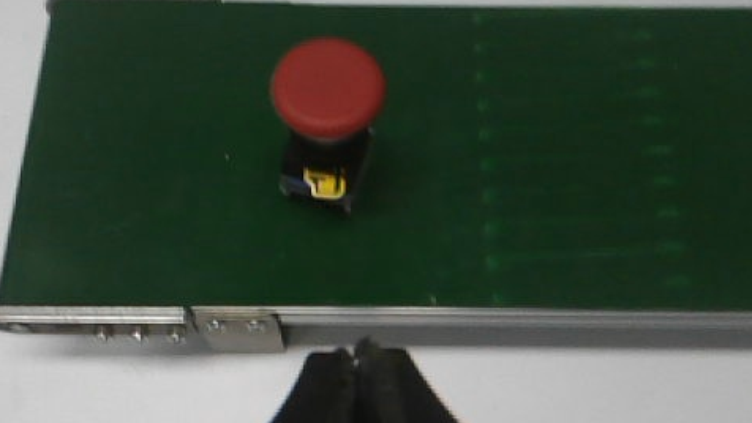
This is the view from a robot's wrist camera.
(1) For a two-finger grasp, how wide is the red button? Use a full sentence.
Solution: The red button measures 3.8 centimetres across.
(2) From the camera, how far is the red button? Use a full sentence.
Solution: The red button has a depth from the camera of 26.3 centimetres.
